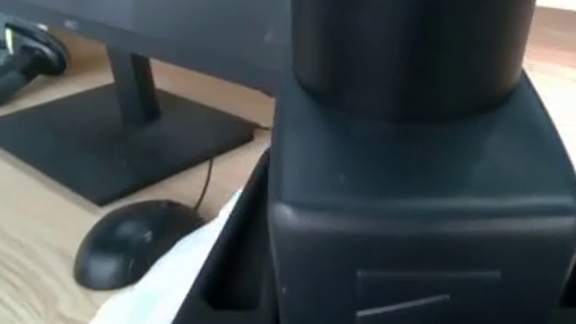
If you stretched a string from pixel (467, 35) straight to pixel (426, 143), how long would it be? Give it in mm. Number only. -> 14
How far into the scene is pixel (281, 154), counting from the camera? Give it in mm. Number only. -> 64
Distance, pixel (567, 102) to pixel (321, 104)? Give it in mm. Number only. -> 441
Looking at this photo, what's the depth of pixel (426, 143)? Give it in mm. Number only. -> 63
